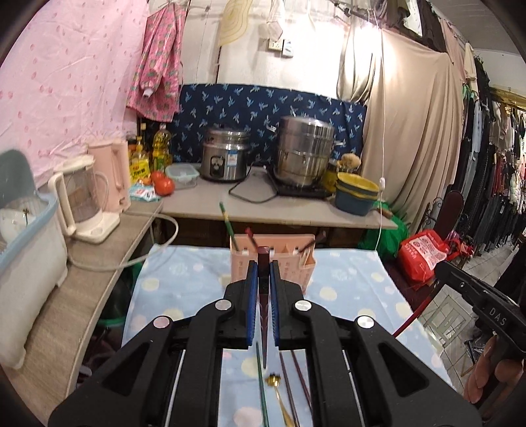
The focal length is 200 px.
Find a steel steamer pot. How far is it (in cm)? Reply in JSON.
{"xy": [305, 140], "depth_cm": 82.2}
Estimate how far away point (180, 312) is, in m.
0.375
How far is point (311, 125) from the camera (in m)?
0.790
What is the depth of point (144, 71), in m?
0.688
